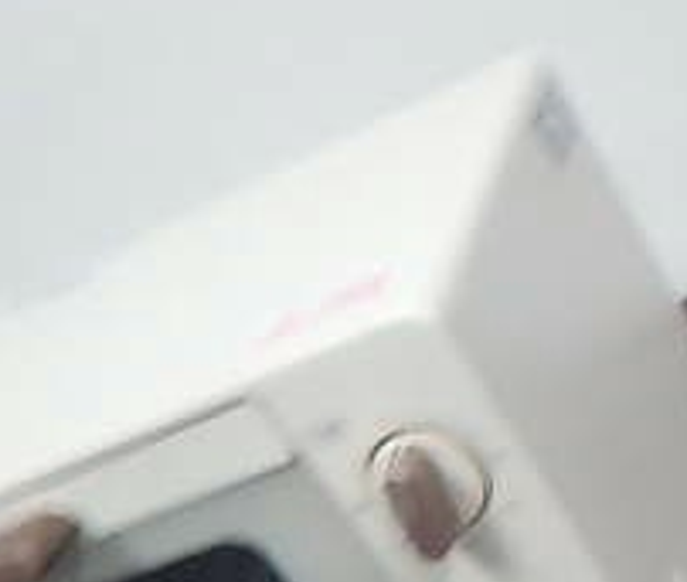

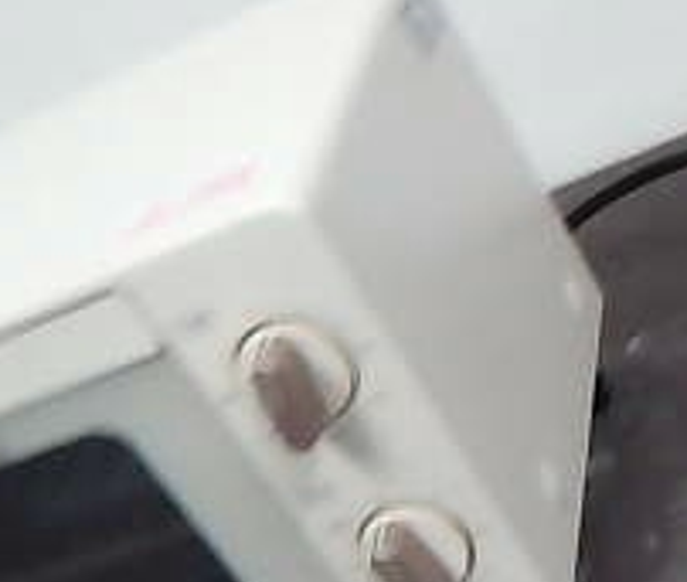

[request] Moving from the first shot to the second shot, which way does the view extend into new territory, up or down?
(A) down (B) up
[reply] A
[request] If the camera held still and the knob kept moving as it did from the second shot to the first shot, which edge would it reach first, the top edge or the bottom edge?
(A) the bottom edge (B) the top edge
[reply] A
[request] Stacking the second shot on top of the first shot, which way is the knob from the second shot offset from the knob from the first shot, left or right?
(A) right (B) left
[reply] B
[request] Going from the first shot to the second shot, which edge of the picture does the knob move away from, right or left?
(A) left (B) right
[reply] B
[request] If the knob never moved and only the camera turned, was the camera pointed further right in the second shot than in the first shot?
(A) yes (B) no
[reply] A
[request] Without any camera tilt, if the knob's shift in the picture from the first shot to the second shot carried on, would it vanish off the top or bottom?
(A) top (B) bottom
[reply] A
